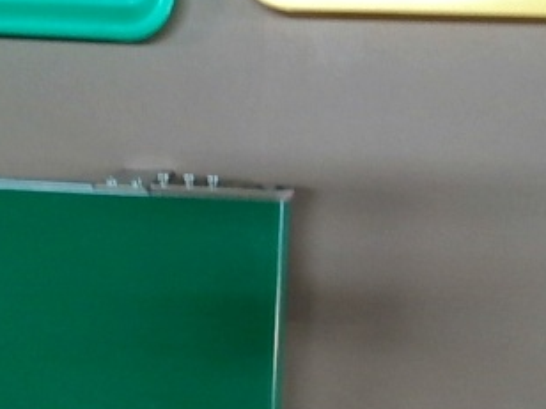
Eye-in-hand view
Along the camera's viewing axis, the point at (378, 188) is 44.8 centimeters out.
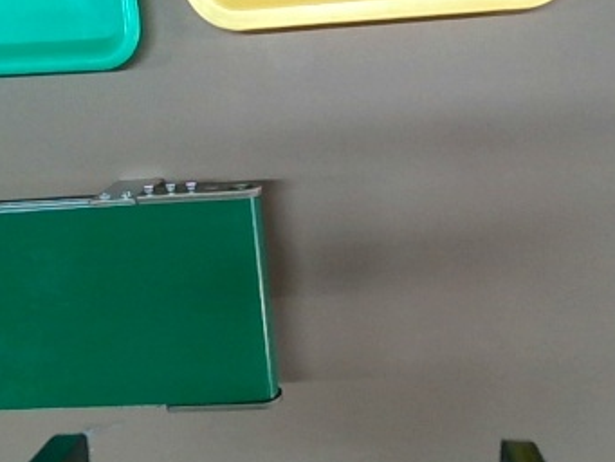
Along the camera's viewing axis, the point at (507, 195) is 51.4 centimeters out.
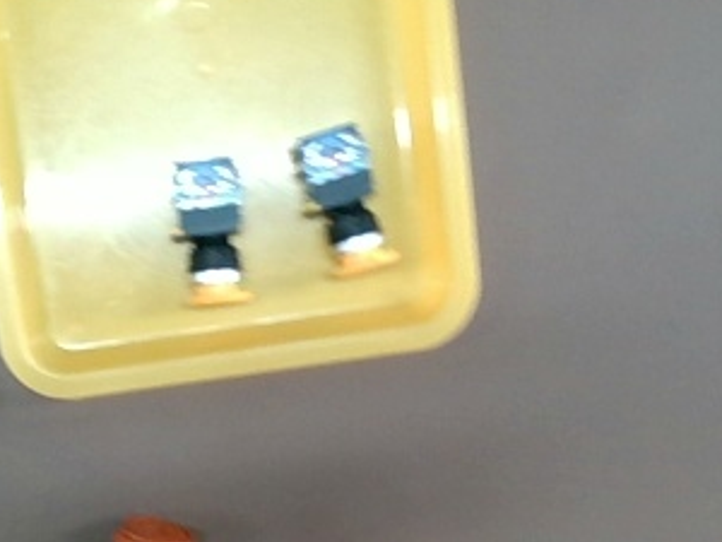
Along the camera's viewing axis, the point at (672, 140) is 58.3 centimeters out.
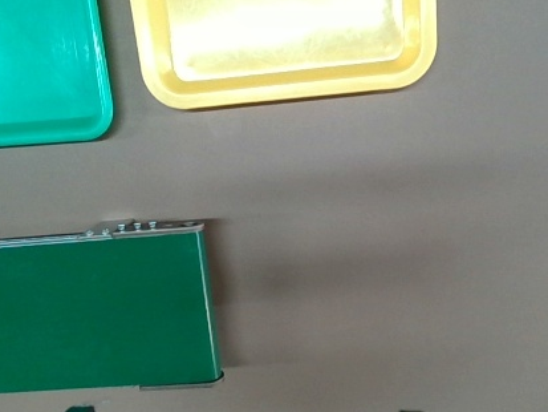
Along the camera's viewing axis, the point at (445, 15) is 47.4 centimeters out.
